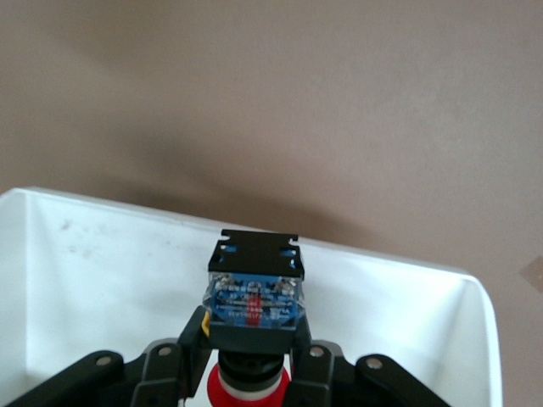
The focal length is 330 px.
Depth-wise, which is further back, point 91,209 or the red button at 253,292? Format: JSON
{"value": "point 91,209"}
